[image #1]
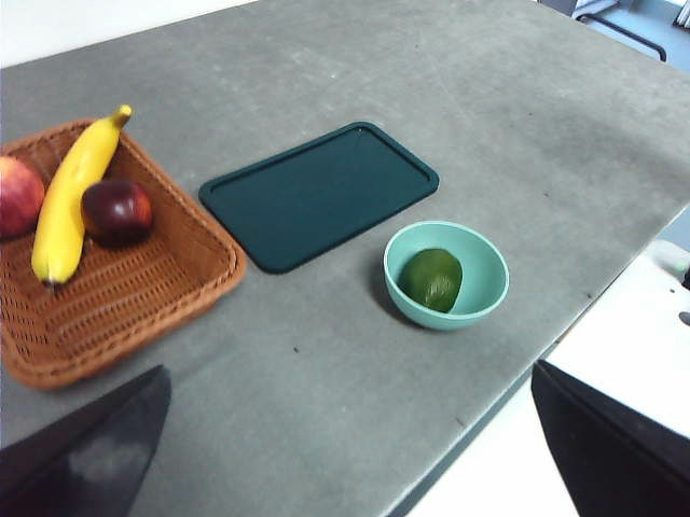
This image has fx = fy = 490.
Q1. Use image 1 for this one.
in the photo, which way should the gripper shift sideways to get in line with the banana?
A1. left

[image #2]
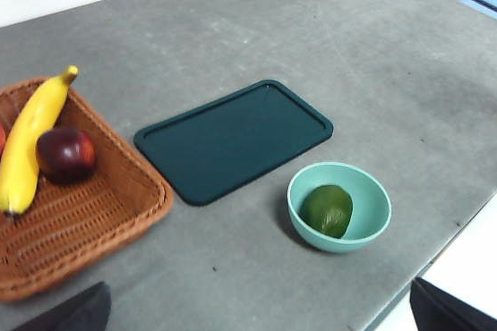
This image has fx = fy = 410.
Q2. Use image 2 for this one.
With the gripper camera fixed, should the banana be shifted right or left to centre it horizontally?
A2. right

